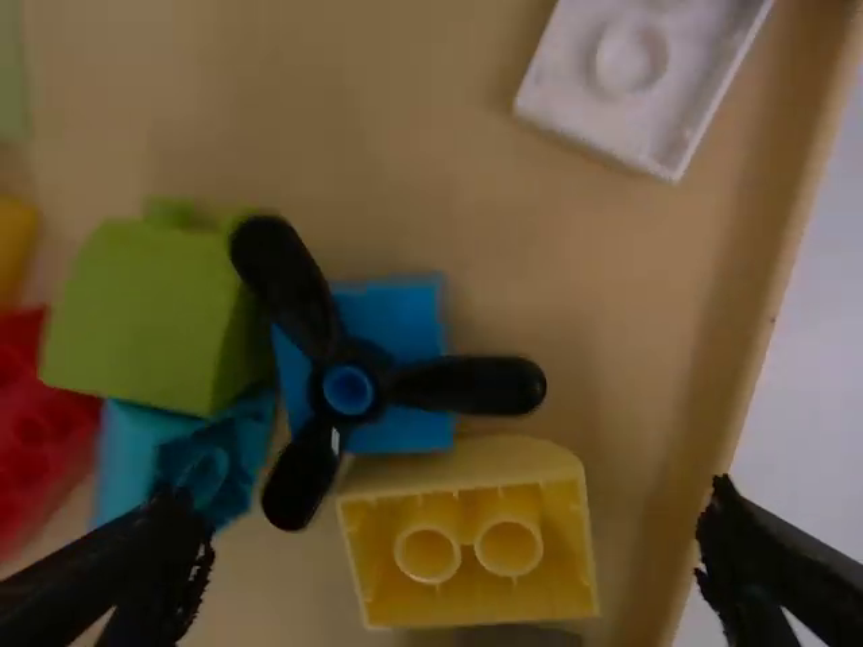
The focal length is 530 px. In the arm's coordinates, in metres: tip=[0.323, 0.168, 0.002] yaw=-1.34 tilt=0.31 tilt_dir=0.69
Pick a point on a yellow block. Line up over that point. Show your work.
Yellow block: at (469, 534)
Where the gripper would land: (450, 500)
Gap right in the picture ≈ 0.003 m
Gap up in the picture ≈ -0.007 m
Picture right, in the arm's axes = (cos(yaw), sin(yaw)) = (cos(-1.34), sin(-1.34)) = (0.229, -0.973)
Picture up, in the arm's axes = (-sin(yaw), cos(yaw)) = (0.973, 0.229)
Move = gap right × picture right + gap up × picture up = 0.003 × (0.229, -0.973) + (-0.007) × (0.973, 0.229) = (-0.006, -0.005) m
New position = tip + move = (0.323, 0.168) + (-0.006, -0.005) = (0.317, 0.163) m
Length of the move = √((-0.006)² + (-0.005)²) = 0.008 m
Lined up before moving (within 0.02 m)? 0.008 < 0.02, so yes
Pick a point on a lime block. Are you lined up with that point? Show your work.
Lime block: at (155, 307)
Where the gripper would land: (450, 500)
Gap right in the picture ≈ -0.051 m
Gap up in the picture ≈ 0.039 m
Picture right, in the arm's axes = (cos(yaw), sin(yaw)) = (cos(-1.34), sin(-1.34)) = (0.229, -0.973)
Picture up, in the arm's axes = (-sin(yaw), cos(yaw)) = (0.973, 0.229)
Move = gap right × picture right + gap up × picture up = -0.051 × (0.229, -0.973) + 0.039 × (0.973, 0.229) = (0.026, 0.059) m
New position = tip + move = (0.323, 0.168) + (0.026, 0.059) = (0.349, 0.227) m
Length of the move = √(0.026² + 0.059²) = 0.064 m
Lined up (within 0.02 m)? 0.064 ≥ 0.02, so no
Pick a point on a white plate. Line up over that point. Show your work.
White plate: at (634, 74)
Where the gripper would land: (450, 500)
Gap right in the picture ≈ 0.032 m
Gap up in the picture ≈ 0.078 m
Picture right, in the arm's axes = (cos(yaw), sin(yaw)) = (cos(-1.34), sin(-1.34)) = (0.229, -0.973)
Picture up, in the arm's axes = (-sin(yaw), cos(yaw)) = (0.973, 0.229)
Move = gap right × picture right + gap up × picture up = 0.032 × (0.229, -0.973) + 0.078 × (0.973, 0.229) = (0.083, -0.013) m
New position = tip + move = (0.323, 0.168) + (0.083, -0.013) = (0.406, 0.155) m
Length of the move = √(0.083² + (-0.013)²) = 0.084 m
Lined up before moving (within 0.02 m)? 0.084 ≥ 0.02, so no
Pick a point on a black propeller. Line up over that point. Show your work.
Black propeller: at (353, 388)
Where the gripper would land: (450, 500)
Gap right in the picture ≈ -0.017 m
Gap up in the picture ≈ 0.024 m
Picture right, in the arm's axes = (cos(yaw), sin(yaw)) = (cos(-1.34), sin(-1.34)) = (0.229, -0.973)
Picture up, in the arm's axes = (-sin(yaw), cos(yaw)) = (0.973, 0.229)
Move = gap right × picture right + gap up × picture up = -0.017 × (0.229, -0.973) + 0.024 × (0.973, 0.229) = (0.019, 0.022) m
New position = tip + move = (0.323, 0.168) + (0.019, 0.022) = (0.342, 0.190) m
Length of the move = √(0.019² + 0.022²) = 0.029 m
Lined up before moving (within 0.02 m)? 0.029 ≥ 0.02, so no
